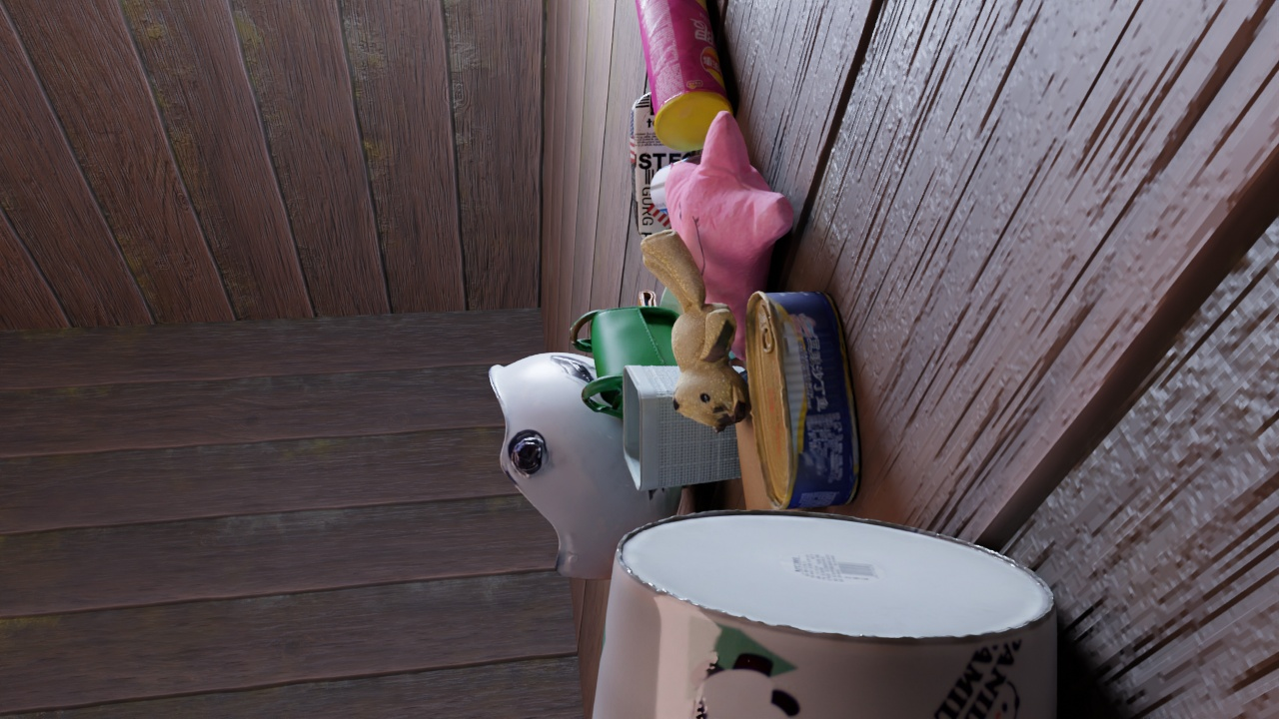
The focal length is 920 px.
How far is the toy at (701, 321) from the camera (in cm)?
68.5
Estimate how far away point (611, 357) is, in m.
0.870
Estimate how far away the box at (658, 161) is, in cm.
100.7
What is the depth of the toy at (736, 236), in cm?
74.4
